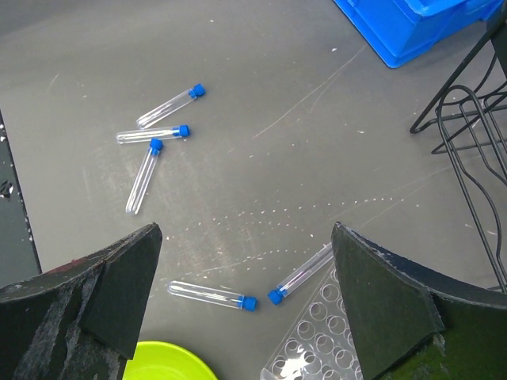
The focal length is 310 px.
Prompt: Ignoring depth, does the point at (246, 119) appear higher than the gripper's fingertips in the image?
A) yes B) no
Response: A)

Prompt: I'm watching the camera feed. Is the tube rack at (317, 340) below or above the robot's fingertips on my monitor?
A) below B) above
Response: A)

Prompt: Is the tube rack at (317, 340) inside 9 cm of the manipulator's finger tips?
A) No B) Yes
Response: A)

